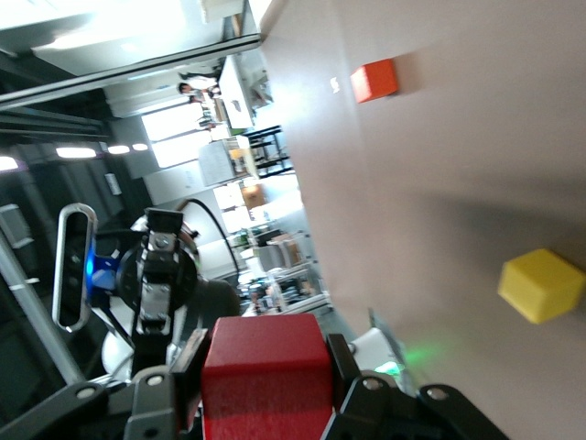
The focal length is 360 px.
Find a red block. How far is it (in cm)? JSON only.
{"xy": [267, 368], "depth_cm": 13.7}
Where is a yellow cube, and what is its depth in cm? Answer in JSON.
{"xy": [540, 284], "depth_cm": 34.4}
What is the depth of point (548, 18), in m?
0.30
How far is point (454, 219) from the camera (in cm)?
52.4
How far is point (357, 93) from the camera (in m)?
0.59
